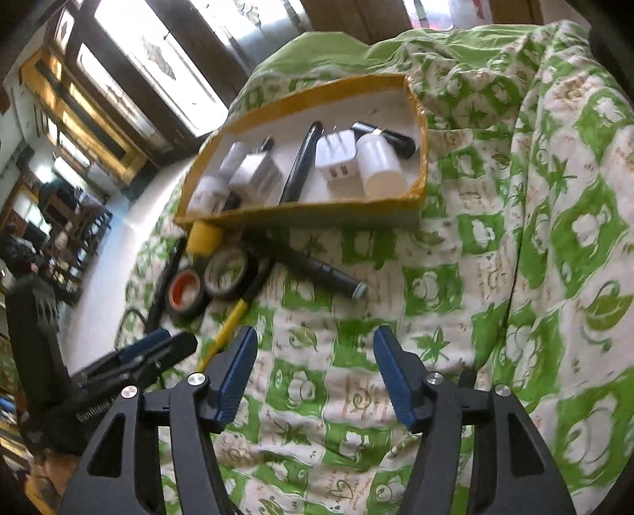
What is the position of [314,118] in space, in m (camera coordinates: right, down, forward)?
(-0.003, -0.198, 0.282)

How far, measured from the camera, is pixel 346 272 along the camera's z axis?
7.17 inches

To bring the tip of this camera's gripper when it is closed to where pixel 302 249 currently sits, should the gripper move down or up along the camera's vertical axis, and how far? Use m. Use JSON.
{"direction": "up", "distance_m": 0.051}

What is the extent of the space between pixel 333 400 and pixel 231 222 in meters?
0.186

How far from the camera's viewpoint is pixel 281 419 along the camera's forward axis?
147 millimetres

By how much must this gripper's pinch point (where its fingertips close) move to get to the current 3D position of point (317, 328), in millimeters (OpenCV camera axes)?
(0, 8, 44)

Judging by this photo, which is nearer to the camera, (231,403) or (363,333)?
(231,403)

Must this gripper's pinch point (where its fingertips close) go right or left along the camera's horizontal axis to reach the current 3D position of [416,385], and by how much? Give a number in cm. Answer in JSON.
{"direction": "right", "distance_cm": 3.3}

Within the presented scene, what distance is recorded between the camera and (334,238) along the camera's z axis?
0.198 meters

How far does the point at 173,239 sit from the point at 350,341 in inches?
10.73

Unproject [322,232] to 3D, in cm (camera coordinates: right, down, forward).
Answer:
(0.5, -2.9, 20.5)

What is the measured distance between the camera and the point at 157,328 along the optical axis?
22.3 cm

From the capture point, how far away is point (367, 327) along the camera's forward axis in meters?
0.162

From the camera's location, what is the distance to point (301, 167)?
240mm

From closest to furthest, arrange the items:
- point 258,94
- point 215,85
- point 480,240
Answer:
point 480,240 < point 258,94 < point 215,85

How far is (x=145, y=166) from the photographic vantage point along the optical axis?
6.850ft

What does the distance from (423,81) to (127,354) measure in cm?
43.8

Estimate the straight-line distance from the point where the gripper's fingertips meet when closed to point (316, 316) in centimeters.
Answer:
4.8

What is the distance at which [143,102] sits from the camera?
50.97 inches

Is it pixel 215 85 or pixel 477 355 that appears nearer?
pixel 477 355

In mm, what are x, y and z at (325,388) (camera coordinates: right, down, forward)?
(6, 82, 151)

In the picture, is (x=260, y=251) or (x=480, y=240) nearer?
(x=480, y=240)

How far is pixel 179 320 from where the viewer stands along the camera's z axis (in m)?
0.233

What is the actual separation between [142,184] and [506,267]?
3035 mm

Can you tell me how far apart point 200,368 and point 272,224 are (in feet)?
0.497

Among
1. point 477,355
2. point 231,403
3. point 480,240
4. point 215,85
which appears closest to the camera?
point 231,403

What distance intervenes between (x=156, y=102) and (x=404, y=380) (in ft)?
7.390
